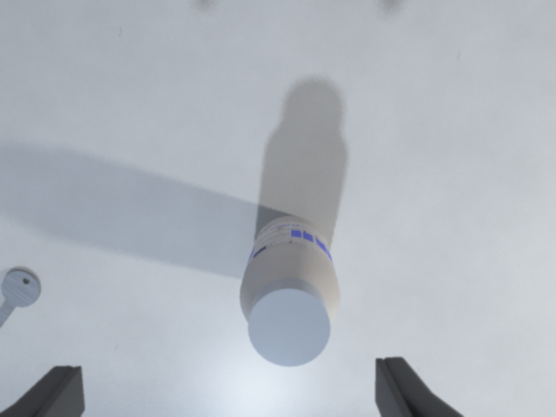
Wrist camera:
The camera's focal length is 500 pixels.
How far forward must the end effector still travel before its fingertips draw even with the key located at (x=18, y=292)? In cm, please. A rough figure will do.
16 centimetres or so.

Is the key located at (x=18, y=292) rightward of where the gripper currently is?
No

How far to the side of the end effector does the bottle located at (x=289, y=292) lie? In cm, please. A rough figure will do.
Roughly 2 centimetres to the right for the bottle located at (x=289, y=292).

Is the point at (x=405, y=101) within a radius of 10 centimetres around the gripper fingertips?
No

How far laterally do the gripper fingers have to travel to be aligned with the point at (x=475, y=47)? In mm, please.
I'd say 120 millimetres to the right.

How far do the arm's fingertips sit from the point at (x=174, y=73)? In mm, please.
Approximately 187 millimetres.

